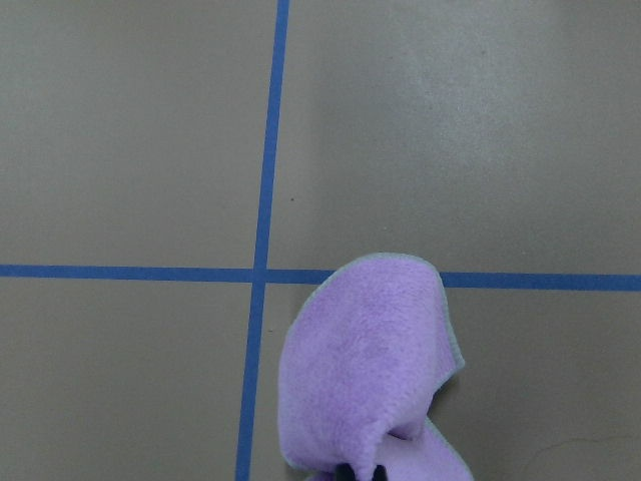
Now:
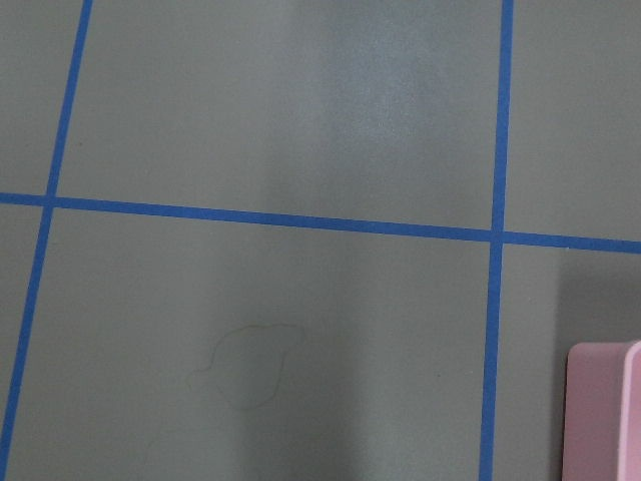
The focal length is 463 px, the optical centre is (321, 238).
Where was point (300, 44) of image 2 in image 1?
[571, 49]
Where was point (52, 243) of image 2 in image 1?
[269, 328]
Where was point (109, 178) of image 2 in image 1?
[334, 241]
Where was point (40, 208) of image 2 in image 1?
[249, 286]
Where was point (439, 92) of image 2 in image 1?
out of view
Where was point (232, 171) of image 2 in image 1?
[503, 221]
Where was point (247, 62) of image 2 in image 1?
[500, 79]
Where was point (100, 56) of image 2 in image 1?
[304, 92]
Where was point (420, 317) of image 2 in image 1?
out of view
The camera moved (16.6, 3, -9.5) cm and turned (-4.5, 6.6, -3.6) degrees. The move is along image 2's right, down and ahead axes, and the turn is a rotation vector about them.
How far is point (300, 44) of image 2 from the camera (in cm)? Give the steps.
Same point in image 1: (571, 49)
Lens distortion: small
With the camera's turn undone = (571, 49) rotated by (4.5, -6.6, 3.6) degrees = (525, 31)
Parallax in x = 525 - 300 = 225 px
Pixels from centre = 525 - 321 = 204 px
Depth = (focal length * move right - pixels from centre * move ahead) / parallax = (463 * 16.6 - 204 * (-9.5)) / 225 = (7685.8 - (-1938)) / 225 = 9623.8 / 225 = 42.8 cm
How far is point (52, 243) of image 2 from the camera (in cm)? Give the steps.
Same point in image 1: (269, 328)
Lens distortion: small
With the camera's turn undone = (269, 328) rotated by (4.5, -6.6, 3.6) degrees = (210, 287)
Parallax in x = 210 - 52 = 158 px
Pixels from centre = 210 - 321 = -111 px
Depth = (focal length * move right - pixels from centre * move ahead) / parallax = (463 * 16.6 - (-111) * (-9.5)) / 158 = (7685.8 - 1054.5) / 158 = 6631.3 / 158 = 42.0 cm
